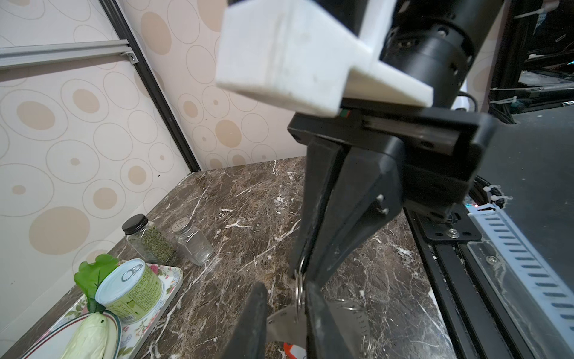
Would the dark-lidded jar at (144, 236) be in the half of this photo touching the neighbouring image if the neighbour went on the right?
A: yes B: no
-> B
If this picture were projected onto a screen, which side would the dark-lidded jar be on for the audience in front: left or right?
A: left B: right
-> A
